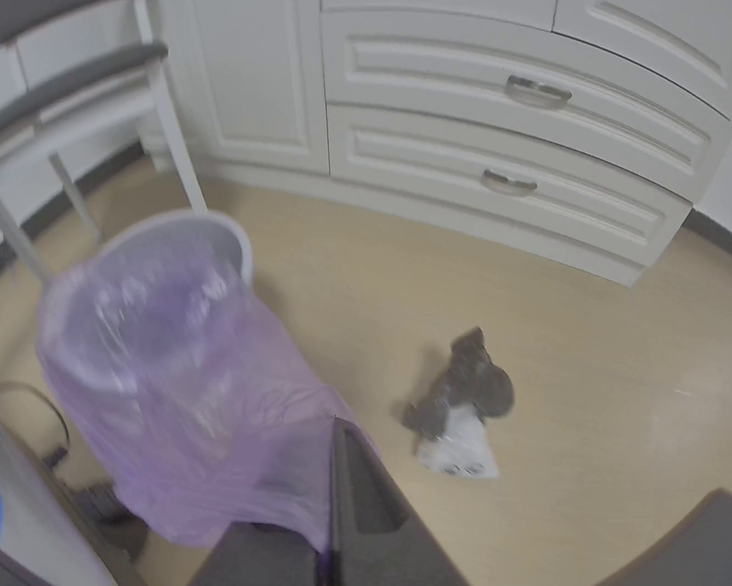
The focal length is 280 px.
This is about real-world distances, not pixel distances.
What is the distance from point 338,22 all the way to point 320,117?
0.205 metres

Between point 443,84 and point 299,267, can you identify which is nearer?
point 443,84

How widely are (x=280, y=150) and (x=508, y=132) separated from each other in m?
0.522

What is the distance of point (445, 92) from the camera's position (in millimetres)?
436

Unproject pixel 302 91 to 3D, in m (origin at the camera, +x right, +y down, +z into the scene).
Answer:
(-0.125, -0.430, 0.514)

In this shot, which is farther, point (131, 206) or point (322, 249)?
point (131, 206)

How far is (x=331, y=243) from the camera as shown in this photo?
631mm

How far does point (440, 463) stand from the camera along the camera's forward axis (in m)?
0.333

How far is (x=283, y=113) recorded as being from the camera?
1.860 feet

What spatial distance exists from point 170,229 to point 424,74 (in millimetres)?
486

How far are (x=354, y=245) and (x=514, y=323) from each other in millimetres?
365

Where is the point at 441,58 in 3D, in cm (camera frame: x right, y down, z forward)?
(14.3, -39.1, 39.3)

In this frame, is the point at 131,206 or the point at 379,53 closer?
the point at 379,53

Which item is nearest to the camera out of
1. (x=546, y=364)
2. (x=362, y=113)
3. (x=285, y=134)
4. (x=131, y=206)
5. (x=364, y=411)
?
(x=364, y=411)

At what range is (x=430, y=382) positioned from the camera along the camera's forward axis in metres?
0.442

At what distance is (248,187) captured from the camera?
2.552 feet

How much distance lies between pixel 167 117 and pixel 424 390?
58.1 centimetres

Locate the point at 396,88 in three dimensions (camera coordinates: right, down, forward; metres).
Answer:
(0.069, -0.375, 0.457)

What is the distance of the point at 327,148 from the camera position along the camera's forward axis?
0.607 metres

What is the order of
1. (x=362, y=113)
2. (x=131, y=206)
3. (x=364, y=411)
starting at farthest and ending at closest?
(x=131, y=206) → (x=362, y=113) → (x=364, y=411)

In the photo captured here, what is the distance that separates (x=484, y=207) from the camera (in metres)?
0.587

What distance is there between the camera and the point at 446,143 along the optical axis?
0.514 metres

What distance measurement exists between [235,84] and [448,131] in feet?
1.670
